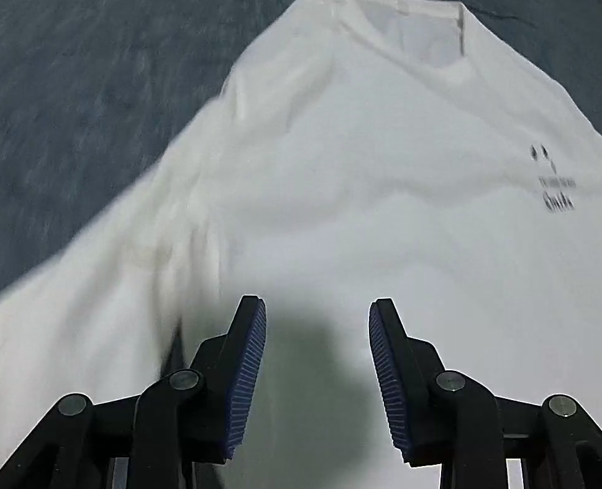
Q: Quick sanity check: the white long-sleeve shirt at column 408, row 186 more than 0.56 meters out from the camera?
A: No
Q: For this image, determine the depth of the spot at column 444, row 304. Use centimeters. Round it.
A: Somewhere near 24 centimeters.
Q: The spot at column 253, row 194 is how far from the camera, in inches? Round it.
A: The spot at column 253, row 194 sits about 9 inches away.
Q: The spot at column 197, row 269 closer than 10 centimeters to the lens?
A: No
